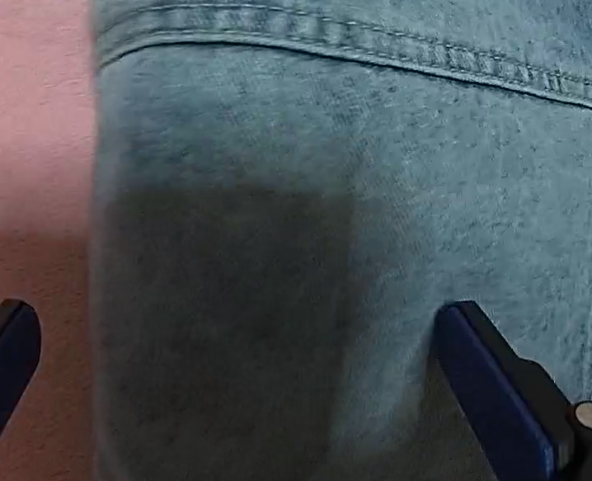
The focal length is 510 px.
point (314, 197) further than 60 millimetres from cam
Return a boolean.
True
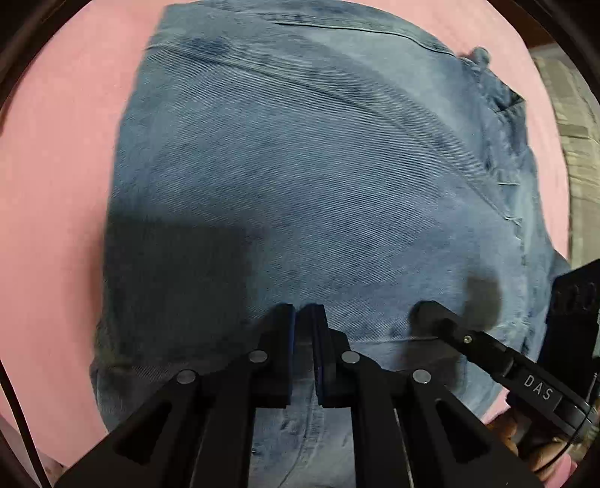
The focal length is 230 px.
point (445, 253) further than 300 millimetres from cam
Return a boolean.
False
